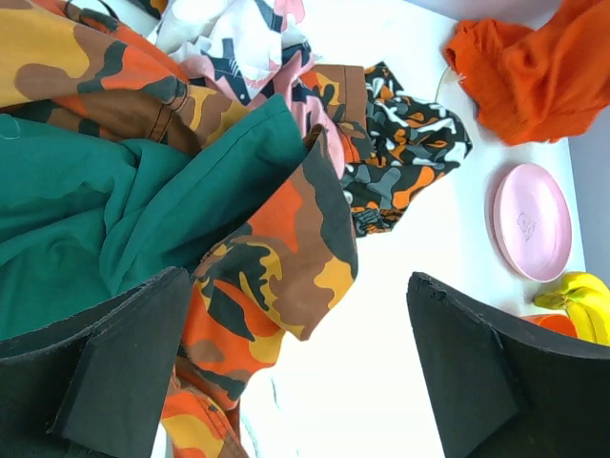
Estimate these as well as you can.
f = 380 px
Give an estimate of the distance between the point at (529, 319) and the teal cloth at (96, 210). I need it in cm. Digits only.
55.6
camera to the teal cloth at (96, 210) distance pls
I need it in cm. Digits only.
25.0
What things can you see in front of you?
I see a pile of camouflage-patterned and green cloths, an orange-red cloth, a pink plate, and yellow bananas on a white surface.
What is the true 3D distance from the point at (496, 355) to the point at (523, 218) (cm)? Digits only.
64.5
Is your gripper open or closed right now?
My gripper is open, with a wide gap between its two dark fingers.
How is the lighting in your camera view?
Bright and clear.
